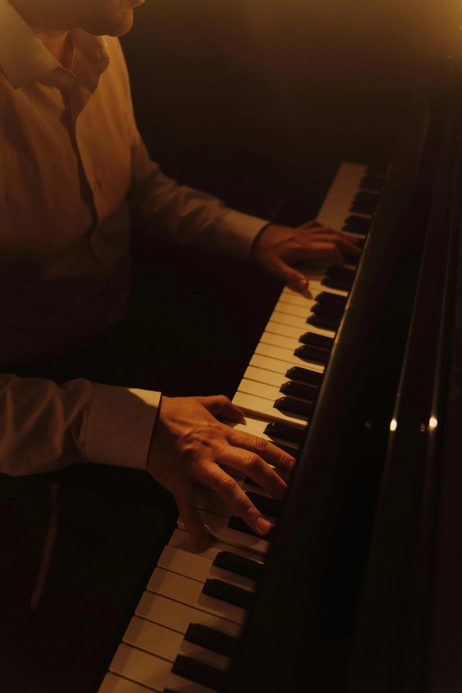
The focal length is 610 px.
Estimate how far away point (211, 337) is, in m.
1.129
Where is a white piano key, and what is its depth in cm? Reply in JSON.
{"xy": [169, 644], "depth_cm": 65.1}
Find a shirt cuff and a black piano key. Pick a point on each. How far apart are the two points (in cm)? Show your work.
Shirt cuff: at (121, 426), depth ≈ 76.5 cm
Black piano key: at (211, 639), depth ≈ 64.8 cm
Difference in the image plane ≈ 24.1 cm
Depth difference = 76.5 - 64.8 = 11.7 cm
Total distance = √(difference in the image plane² + depth difference²) = √(24.1² + 11.7²) = 26.8 cm
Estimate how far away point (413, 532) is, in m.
0.540
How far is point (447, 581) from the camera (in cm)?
51.0
